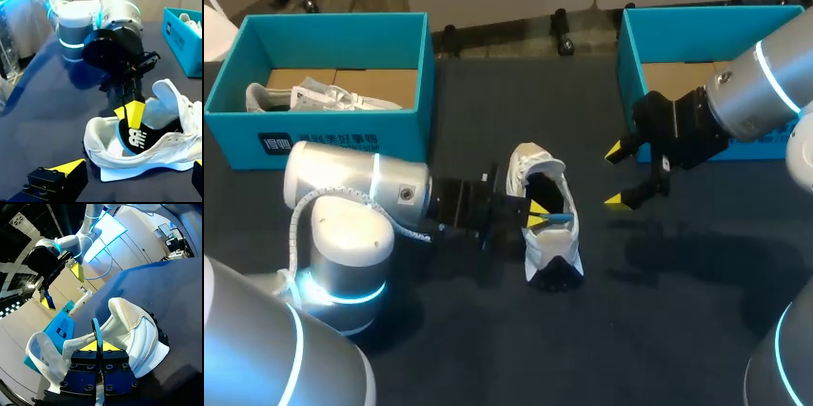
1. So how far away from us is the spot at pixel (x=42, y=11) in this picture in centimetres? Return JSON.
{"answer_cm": 169.3}
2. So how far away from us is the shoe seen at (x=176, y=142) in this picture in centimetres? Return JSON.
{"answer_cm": 17.9}
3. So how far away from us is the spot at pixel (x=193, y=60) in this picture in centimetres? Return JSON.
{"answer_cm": 35.2}
